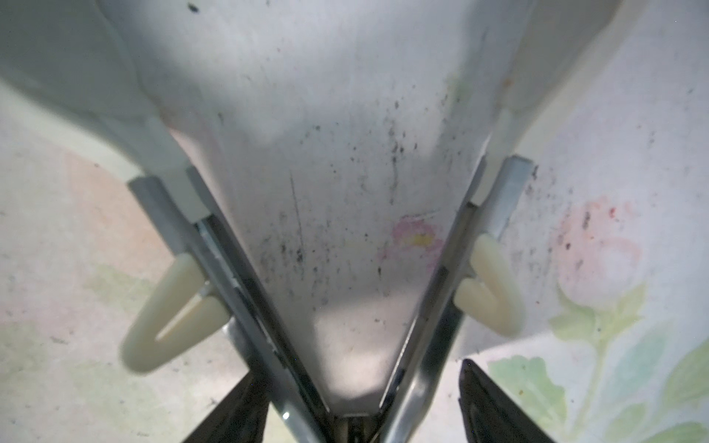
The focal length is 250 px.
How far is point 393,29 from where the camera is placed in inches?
2.79

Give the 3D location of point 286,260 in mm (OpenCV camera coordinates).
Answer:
(-26, 9, 88)

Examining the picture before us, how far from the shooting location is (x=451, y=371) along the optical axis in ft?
0.346

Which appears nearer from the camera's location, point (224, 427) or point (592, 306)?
point (224, 427)

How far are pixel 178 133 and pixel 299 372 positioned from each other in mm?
85

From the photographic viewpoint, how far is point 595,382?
112mm

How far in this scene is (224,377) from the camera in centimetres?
10.0

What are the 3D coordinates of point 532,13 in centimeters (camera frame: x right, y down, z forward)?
(4.9, -5.9, 7.2)

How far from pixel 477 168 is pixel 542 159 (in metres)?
0.023

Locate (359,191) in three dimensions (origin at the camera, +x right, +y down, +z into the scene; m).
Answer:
(0.000, -0.012, 0.083)

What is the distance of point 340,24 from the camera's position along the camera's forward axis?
0.070 m

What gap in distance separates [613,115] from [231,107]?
0.120m

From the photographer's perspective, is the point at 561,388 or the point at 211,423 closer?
the point at 211,423

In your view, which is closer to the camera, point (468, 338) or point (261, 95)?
point (261, 95)

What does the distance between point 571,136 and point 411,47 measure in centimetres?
5.9

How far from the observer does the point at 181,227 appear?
0.213ft

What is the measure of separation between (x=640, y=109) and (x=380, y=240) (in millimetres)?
93

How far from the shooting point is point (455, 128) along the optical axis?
0.260ft

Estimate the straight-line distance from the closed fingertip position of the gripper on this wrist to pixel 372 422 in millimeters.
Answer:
27

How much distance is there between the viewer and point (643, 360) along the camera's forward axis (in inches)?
4.34

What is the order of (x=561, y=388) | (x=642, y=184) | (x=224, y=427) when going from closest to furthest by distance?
(x=224, y=427) → (x=642, y=184) → (x=561, y=388)

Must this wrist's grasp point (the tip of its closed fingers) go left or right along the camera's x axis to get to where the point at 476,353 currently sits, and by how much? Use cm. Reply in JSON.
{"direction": "right", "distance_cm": 4.9}

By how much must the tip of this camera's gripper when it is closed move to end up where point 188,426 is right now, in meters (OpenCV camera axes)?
(-0.072, 0.026, 0.011)

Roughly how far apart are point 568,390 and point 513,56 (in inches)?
5.17

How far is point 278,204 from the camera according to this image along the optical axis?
0.270 feet

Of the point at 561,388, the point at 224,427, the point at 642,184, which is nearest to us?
the point at 224,427

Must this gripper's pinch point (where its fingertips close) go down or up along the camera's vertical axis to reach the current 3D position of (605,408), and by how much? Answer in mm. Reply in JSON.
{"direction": "down", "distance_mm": 27}
